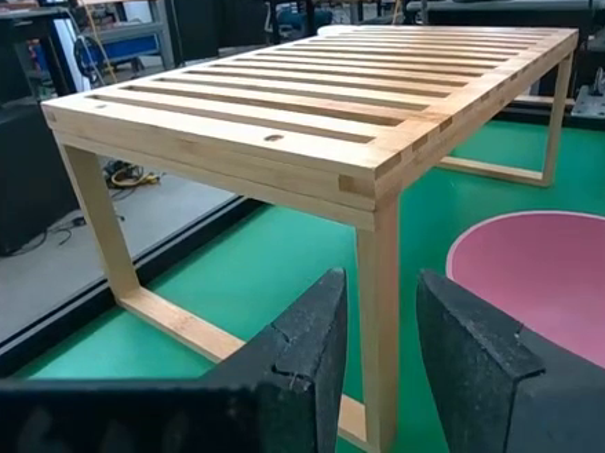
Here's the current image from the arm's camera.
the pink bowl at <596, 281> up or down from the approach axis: down
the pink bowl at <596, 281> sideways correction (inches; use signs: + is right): +6.3
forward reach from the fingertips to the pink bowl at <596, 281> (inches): 6.5
